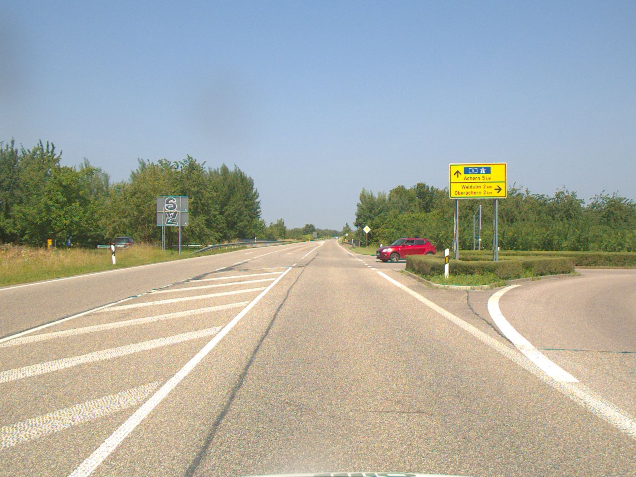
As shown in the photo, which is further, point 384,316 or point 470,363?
point 384,316

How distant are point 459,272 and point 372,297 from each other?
6.15m

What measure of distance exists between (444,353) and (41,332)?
6212mm

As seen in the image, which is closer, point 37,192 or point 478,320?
point 478,320

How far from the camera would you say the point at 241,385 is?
6.54 meters

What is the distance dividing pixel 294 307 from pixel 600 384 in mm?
8009

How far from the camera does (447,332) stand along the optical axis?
10.5 m

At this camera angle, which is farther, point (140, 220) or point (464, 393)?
point (140, 220)

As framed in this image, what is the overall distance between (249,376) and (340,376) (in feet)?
3.35

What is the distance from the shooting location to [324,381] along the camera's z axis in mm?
6947

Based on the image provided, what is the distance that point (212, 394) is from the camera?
6302 millimetres

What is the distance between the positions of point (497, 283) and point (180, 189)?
174ft

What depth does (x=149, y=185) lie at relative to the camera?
207 feet

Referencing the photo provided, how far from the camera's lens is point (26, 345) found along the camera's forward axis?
8968 millimetres

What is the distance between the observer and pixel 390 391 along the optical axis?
21.2ft

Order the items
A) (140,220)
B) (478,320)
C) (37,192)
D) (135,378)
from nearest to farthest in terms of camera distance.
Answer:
1. (135,378)
2. (478,320)
3. (37,192)
4. (140,220)

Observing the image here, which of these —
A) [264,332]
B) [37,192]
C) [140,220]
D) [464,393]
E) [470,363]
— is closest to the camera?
[464,393]

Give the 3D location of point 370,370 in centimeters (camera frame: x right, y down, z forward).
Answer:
(62, 147, 748)

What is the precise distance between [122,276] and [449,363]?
1858cm

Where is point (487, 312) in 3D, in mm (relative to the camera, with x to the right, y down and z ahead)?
(3507, 1459, 13184)

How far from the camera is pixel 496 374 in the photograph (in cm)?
725

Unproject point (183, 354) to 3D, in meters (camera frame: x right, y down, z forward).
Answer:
(-1.77, 1.46, 8.53)

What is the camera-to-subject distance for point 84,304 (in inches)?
569
